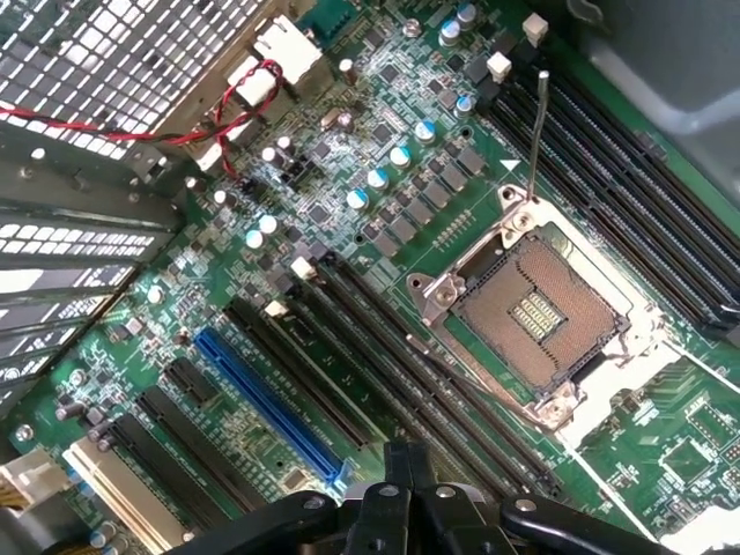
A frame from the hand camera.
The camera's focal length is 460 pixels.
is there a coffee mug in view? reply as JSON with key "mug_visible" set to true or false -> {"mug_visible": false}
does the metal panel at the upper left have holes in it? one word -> Yes
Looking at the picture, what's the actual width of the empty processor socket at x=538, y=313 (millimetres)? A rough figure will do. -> Roughly 59 millimeters
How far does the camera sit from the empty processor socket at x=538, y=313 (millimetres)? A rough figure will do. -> Roughly 202 millimeters
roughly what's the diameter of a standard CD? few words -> About 12 cm
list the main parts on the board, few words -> CPU socket, memory slots, expansion slots, capacitors
